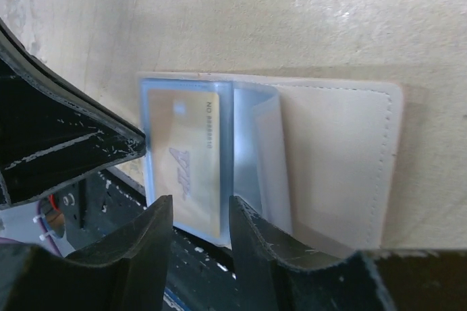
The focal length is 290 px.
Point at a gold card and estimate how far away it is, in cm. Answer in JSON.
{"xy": [184, 110], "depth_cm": 16.2}
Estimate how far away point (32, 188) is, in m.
0.145
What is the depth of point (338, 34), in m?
0.114
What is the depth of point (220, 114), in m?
0.149
